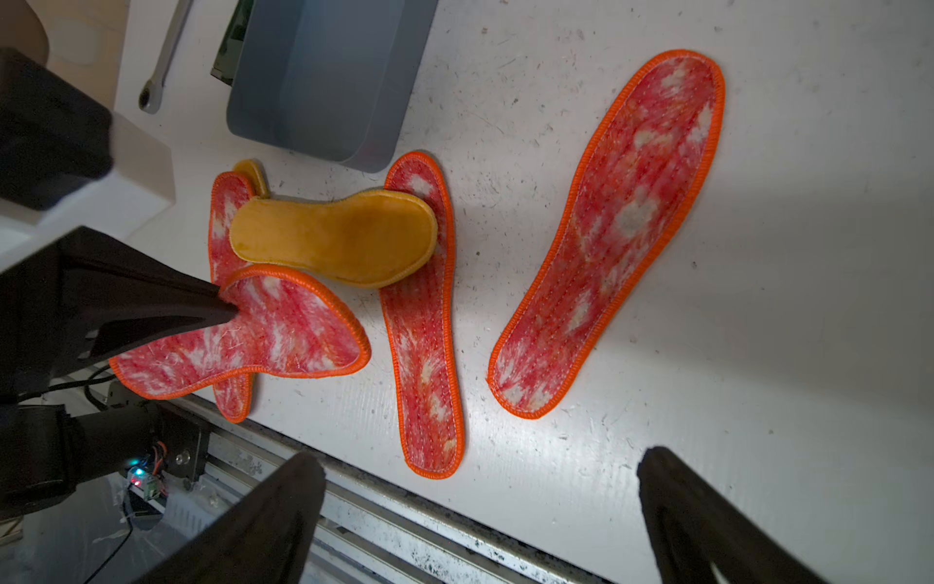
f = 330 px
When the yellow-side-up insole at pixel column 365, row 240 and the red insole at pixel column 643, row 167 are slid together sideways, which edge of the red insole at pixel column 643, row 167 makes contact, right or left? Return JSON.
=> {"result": "left"}
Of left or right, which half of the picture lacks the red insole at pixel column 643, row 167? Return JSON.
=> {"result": "left"}
